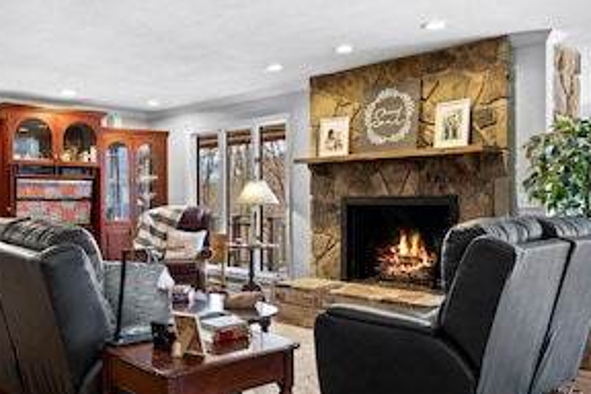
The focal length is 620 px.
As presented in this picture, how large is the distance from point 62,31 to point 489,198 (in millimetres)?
3563

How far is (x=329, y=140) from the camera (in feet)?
20.2

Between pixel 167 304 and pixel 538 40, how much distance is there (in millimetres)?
3592

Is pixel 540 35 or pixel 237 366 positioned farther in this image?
pixel 540 35

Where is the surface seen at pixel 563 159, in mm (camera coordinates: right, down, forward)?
(1780, -254, 4446)

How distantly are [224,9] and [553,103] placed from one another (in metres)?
2.62

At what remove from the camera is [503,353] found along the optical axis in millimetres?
3055

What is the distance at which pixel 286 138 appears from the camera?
711 cm

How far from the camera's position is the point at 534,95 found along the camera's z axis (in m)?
4.96

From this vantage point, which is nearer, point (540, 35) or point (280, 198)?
point (540, 35)

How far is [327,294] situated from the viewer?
5.63 metres

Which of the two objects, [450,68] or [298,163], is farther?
[298,163]

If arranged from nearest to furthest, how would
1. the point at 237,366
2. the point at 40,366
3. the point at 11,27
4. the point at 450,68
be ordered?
the point at 237,366, the point at 40,366, the point at 11,27, the point at 450,68

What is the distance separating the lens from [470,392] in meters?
2.89

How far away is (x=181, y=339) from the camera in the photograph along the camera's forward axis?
2254mm

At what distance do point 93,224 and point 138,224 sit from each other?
24.4 inches

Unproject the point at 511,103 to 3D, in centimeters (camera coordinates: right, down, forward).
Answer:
(163, -72, 502)

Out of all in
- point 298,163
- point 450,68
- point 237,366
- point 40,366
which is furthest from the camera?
point 298,163

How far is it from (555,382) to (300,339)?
6.44 feet

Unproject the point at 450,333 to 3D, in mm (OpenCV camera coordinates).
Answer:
(687, 623, 2908)

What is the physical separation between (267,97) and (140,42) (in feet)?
8.60

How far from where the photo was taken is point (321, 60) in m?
5.69

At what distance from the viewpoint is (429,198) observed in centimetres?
550
